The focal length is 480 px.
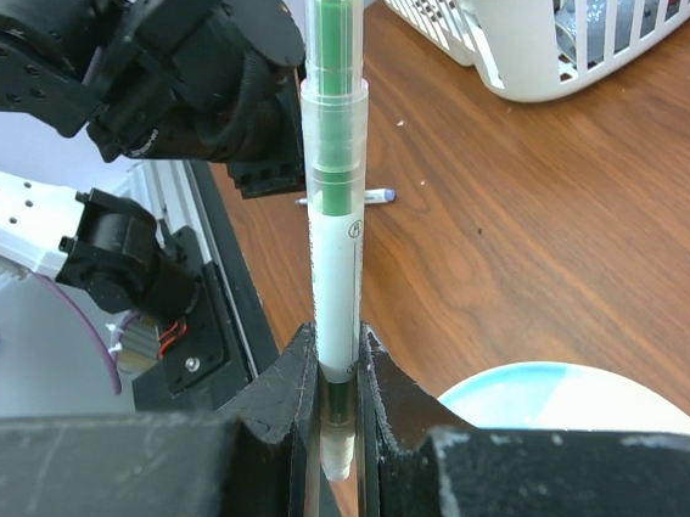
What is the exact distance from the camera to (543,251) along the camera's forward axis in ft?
1.197

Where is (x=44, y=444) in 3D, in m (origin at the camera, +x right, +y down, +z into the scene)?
(-0.021, 0.013, 0.032)

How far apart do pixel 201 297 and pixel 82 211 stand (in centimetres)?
14.7

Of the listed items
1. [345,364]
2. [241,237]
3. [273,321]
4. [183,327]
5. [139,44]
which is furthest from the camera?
[241,237]

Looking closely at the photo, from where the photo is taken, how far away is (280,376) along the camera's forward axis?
9.9 centimetres

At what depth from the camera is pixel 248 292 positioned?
48.5cm

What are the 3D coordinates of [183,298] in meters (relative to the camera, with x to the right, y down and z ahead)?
(-0.162, 0.040, 0.477)

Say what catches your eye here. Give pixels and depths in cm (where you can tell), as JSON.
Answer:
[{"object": "white pen", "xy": [336, 281], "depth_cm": 9.8}, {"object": "clear cap", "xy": [335, 123]}]

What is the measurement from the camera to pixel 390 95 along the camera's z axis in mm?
530

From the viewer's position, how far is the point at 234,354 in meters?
0.447

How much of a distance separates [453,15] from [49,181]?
0.576m

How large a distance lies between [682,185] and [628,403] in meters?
0.167

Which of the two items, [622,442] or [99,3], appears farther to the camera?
[99,3]

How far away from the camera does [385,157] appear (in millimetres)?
488

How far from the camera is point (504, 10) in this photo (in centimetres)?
33.9

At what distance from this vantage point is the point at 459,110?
0.474 meters

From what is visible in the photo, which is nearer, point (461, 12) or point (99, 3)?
point (99, 3)

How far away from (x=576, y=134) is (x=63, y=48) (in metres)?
0.370
